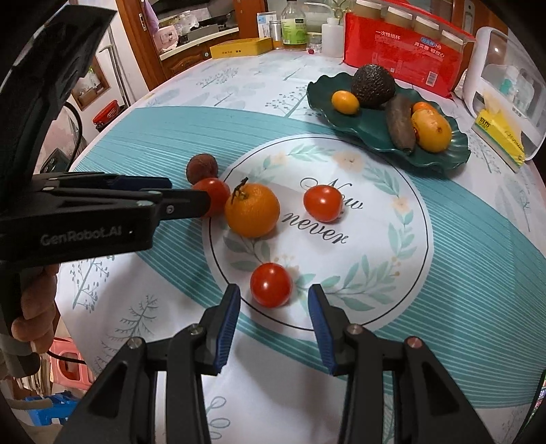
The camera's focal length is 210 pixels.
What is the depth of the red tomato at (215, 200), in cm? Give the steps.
Physical size ≈ 3.0 cm
Endpoints: (206, 178), (221, 213)
Size in the image = √((221 - 206)² + (213 - 178)²) = 38 px
Depth = focal length × physical size / size in the image = 210 × 3.0 / 38 = 16.6 cm
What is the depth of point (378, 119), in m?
0.216
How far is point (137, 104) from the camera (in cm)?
36.3
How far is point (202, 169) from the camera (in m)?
0.168
